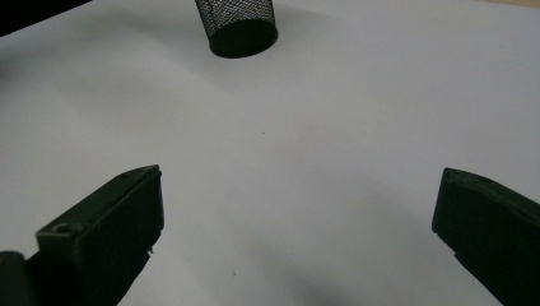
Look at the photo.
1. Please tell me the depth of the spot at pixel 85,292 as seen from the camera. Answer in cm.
6 centimetres
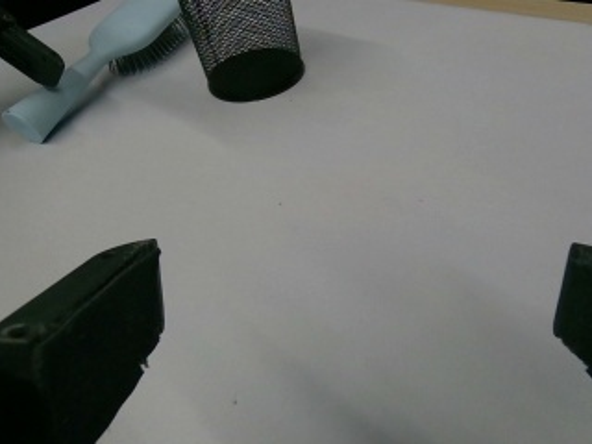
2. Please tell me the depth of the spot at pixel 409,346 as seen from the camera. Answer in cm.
16 centimetres
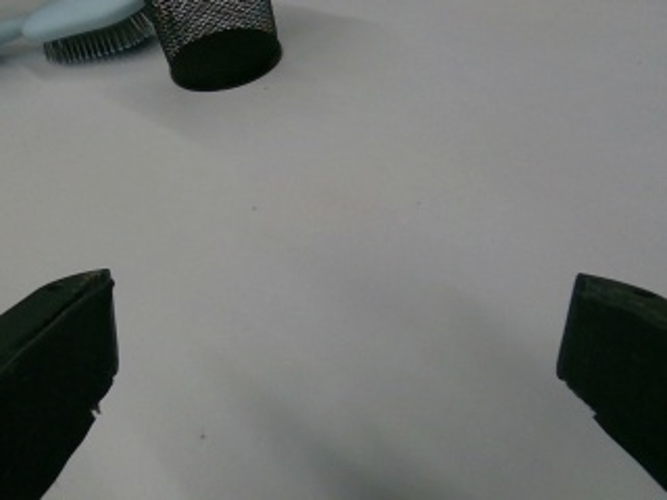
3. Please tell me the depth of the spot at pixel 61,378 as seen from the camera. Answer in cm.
7 centimetres
